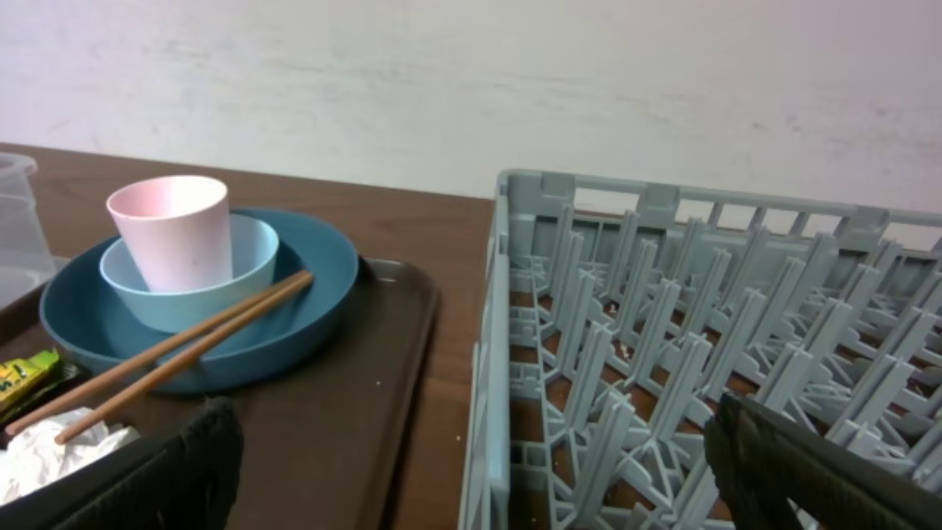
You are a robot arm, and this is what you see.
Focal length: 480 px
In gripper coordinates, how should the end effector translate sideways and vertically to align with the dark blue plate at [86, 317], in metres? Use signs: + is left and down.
(+0.255, +0.093)
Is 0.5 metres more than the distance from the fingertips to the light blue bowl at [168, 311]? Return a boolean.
true
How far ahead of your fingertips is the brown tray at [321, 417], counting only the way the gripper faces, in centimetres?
16.0
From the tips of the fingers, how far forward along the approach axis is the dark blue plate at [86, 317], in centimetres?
19.8
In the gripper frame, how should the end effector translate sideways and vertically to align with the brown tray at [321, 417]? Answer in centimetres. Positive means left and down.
(+9.2, +14.1)
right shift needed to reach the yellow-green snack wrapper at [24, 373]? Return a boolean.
false
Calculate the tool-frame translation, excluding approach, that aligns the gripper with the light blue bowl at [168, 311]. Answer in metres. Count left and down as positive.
(+0.199, +0.088)
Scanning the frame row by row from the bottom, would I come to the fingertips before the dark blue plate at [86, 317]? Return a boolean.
true
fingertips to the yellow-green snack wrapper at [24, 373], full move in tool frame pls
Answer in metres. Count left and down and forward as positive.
(+0.268, +0.108, +0.158)
